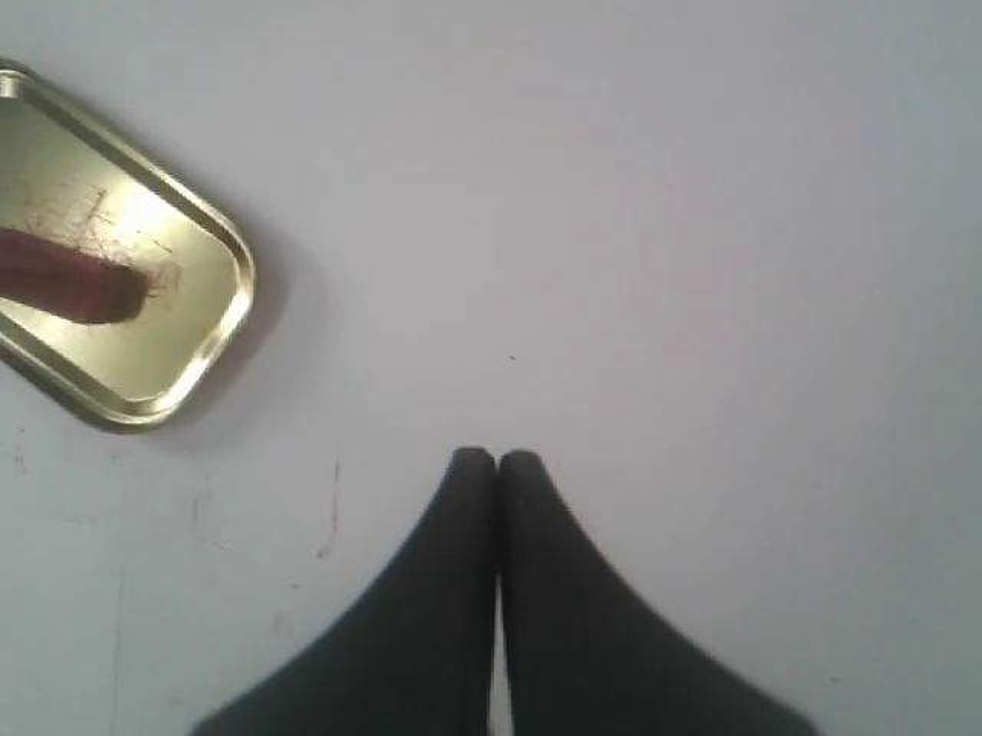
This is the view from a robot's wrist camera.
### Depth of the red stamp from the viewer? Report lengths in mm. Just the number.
261

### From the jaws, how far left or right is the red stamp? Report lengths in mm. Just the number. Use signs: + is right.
-143

